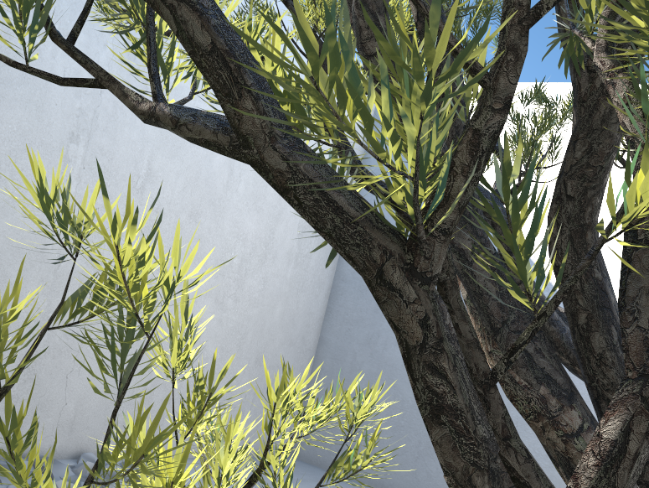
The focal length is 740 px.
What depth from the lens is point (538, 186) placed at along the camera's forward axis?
466 centimetres

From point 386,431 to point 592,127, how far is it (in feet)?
14.7

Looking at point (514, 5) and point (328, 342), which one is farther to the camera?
point (328, 342)

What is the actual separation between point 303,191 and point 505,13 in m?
0.07

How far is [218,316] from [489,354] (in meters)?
3.86

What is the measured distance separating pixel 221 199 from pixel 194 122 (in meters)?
4.00

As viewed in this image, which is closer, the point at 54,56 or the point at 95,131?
the point at 54,56

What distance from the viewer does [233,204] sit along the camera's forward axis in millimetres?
4278

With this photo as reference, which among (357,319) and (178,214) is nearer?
(178,214)

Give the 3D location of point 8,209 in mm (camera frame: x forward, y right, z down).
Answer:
(3096, -1331, -147)

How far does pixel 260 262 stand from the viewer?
4555 millimetres

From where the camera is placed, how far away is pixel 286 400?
1.25 ft

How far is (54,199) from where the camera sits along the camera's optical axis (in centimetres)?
30

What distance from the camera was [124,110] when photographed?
140 inches

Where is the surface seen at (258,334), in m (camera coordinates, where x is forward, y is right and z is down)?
(4.63, -0.42, 0.57)

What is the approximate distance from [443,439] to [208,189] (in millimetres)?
3949

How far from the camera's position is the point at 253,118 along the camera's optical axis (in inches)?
8.5

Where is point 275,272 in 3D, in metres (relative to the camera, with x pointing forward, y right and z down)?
(4.69, -0.31, 0.18)

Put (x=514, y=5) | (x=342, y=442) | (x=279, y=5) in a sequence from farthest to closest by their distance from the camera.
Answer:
(x=342, y=442)
(x=279, y=5)
(x=514, y=5)

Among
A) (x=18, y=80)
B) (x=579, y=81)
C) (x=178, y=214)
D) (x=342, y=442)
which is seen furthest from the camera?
(x=342, y=442)

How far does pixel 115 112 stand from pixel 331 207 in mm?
3486

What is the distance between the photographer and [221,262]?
426cm

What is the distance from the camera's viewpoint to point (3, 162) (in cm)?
305
